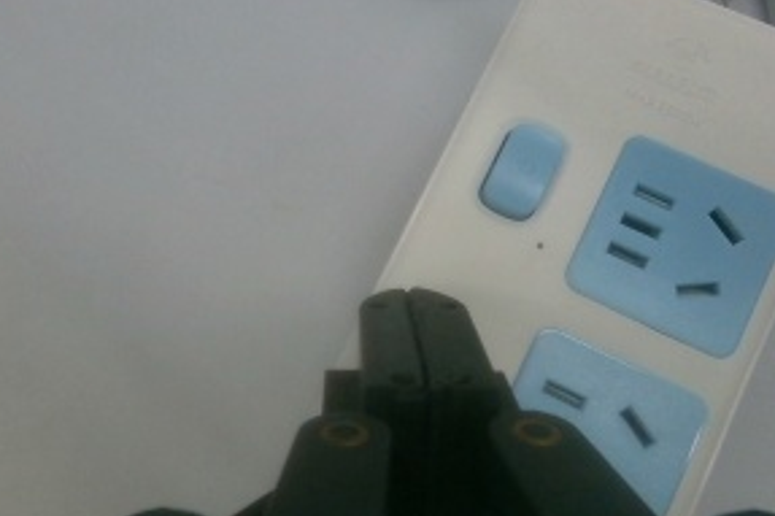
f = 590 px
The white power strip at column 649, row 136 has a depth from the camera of five inches.
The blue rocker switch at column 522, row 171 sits five inches from the camera.
